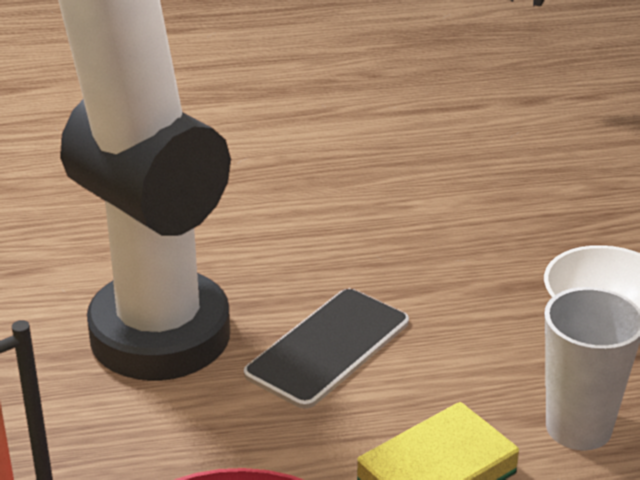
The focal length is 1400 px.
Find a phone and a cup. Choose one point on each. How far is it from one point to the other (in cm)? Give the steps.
Phone: at (326, 348), depth: about 116.8 cm
Cup: at (586, 368), depth: about 102.2 cm
Offset across the image: about 19.0 cm
Depth offset = 116.8 - 102.2 = 14.6 cm
Total distance = sqrt(offset across the image^2 + depth offset^2) = sqrt(19.0^2 + 14.6^2) = 24.0 cm
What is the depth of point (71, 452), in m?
1.077
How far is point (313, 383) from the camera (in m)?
1.131
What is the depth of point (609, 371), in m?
1.023
